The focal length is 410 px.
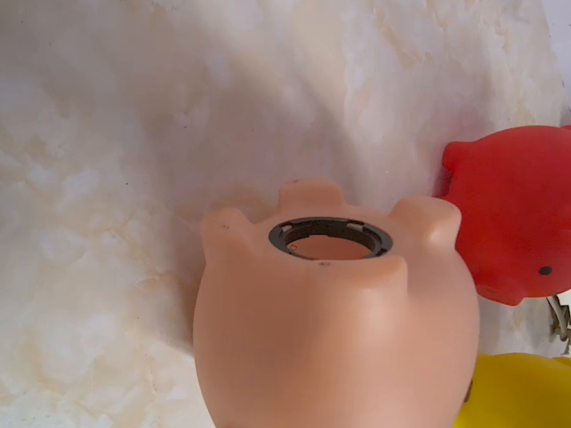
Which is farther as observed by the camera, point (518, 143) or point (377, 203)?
point (518, 143)

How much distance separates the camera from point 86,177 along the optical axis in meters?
0.147

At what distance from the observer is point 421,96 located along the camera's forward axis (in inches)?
12.44

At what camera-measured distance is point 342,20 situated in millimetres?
247

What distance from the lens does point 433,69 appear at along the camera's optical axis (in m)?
0.326

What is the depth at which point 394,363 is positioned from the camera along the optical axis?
13.1 centimetres

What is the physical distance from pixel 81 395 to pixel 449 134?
12.39 inches

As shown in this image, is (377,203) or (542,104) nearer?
(377,203)

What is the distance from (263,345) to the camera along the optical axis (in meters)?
0.128

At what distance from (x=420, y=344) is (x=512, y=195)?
0.190m

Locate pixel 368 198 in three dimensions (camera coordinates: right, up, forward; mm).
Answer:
(51, 8, 277)

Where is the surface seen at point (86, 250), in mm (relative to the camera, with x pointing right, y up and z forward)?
(-75, -13, 148)

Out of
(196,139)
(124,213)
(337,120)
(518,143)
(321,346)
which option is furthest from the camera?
(518,143)

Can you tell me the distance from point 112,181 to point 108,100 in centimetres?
2.8

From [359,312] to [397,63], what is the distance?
211 millimetres

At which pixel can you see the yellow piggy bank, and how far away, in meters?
(534, 406), 0.359 meters

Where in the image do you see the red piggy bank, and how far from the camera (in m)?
[534, 215], 0.279 m

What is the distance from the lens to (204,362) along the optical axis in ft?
0.466

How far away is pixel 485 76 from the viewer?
15.38 inches
